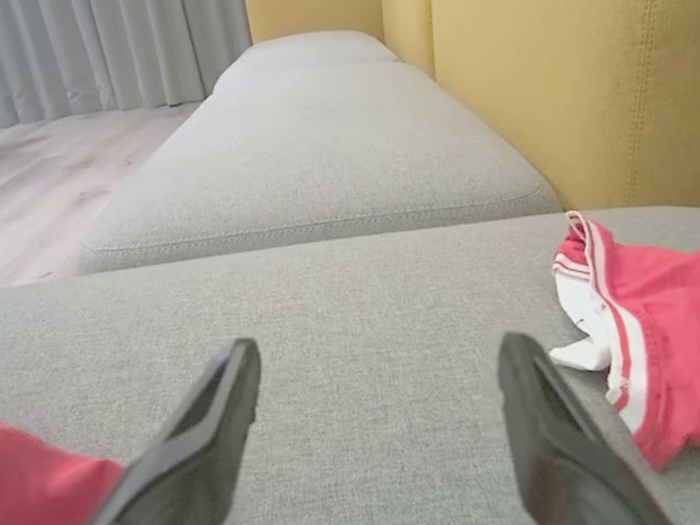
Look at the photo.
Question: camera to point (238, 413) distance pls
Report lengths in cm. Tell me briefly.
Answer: Relative to the camera, point (238, 413) sits at a depth of 9 centimetres.

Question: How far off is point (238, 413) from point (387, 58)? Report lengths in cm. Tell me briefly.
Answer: The segment joining point (387, 58) and point (238, 413) has a length of 170 centimetres.

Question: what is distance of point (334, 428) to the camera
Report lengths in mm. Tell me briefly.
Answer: Seen from the camera, point (334, 428) lies at a depth of 262 millimetres.

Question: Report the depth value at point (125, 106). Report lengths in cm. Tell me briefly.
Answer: Point (125, 106) lies at roughly 377 centimetres from the camera.

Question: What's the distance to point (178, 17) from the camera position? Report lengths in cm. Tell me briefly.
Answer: The camera is separated from point (178, 17) by 358 centimetres.

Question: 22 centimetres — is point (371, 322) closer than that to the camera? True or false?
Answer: false

